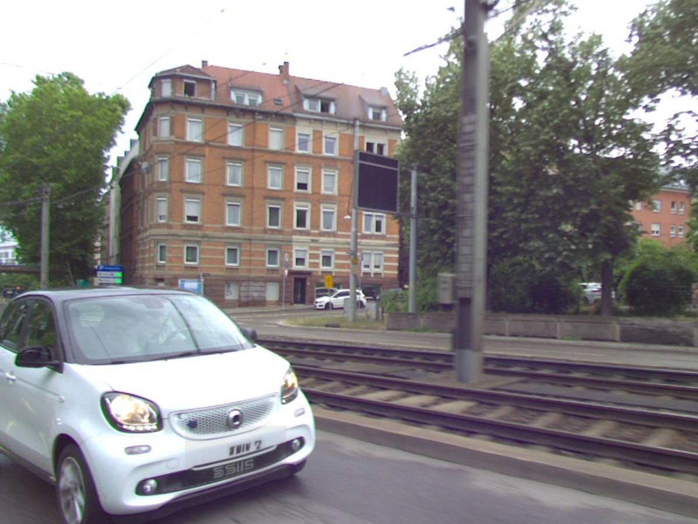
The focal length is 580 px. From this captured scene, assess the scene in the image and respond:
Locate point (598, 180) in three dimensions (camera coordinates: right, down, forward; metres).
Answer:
(9.20, -2.95, 20.73)

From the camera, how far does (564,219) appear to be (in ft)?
70.2

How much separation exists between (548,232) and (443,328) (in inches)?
221

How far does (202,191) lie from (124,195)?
93.3ft

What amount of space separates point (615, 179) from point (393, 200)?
9.31 metres

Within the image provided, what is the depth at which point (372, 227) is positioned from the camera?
2149 inches

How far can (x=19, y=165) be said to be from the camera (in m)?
56.7

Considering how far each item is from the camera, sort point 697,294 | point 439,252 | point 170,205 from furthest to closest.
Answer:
point 170,205
point 439,252
point 697,294

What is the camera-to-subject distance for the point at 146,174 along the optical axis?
170ft

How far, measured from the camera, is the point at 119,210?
82.5 metres

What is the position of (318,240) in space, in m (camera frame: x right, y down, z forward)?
(-2.59, -1.88, 52.98)

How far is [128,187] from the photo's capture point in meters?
70.9

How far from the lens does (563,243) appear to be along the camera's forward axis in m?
20.7

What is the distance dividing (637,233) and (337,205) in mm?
34867

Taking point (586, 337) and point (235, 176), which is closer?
point (586, 337)

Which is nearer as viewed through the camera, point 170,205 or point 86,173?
point 170,205

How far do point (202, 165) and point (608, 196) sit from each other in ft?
125

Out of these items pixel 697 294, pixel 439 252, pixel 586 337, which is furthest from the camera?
pixel 439 252

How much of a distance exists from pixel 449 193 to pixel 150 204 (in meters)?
35.0

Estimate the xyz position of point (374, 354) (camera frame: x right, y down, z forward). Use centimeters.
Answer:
(64, 218, 1404)

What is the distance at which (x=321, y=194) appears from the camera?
53.2 meters

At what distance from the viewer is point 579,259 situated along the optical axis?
20.7m
